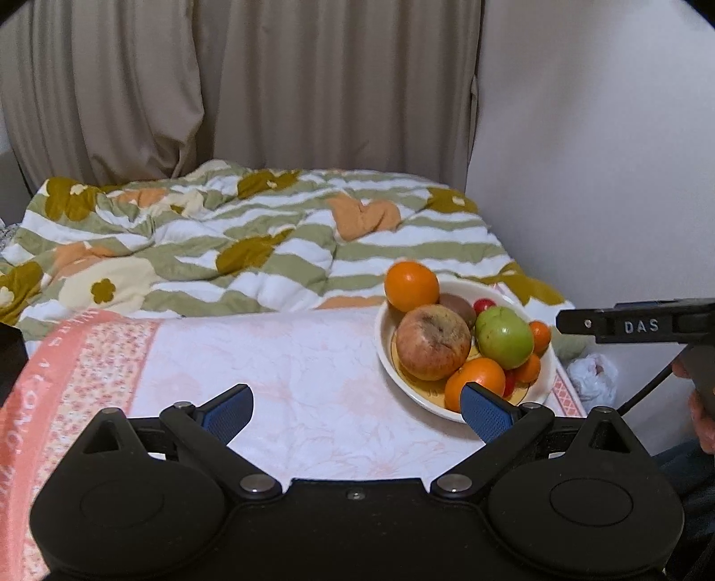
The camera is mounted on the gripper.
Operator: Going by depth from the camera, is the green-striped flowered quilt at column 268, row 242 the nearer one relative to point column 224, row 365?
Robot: no
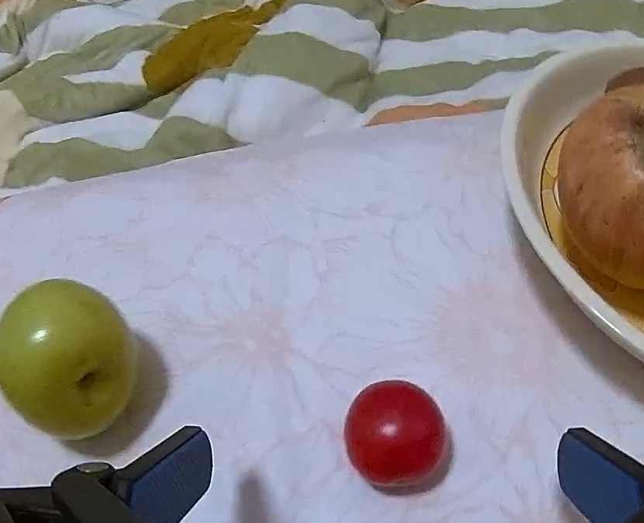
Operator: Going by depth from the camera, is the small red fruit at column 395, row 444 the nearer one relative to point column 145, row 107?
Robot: yes
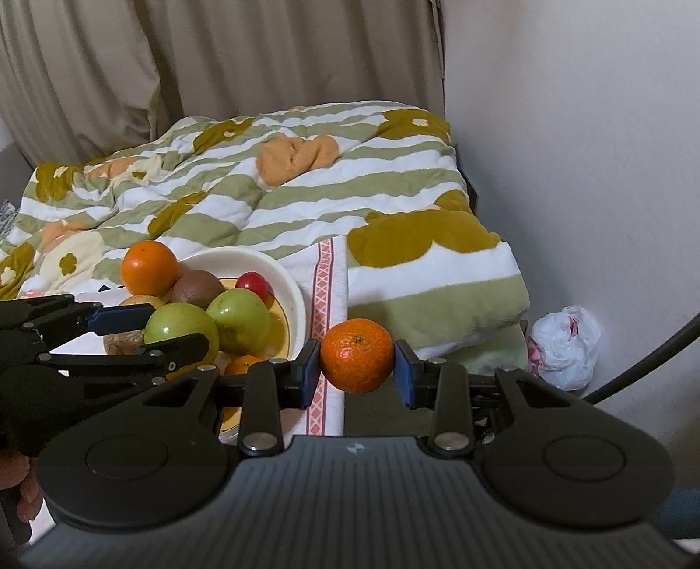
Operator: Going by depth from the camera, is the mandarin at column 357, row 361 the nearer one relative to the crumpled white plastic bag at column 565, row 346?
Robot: yes
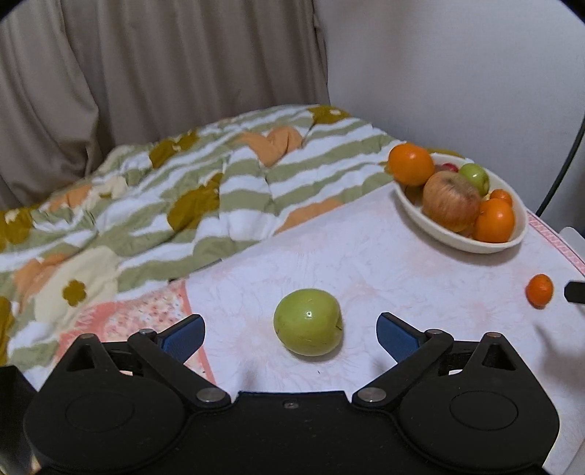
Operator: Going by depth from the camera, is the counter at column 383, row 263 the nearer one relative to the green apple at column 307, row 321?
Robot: no
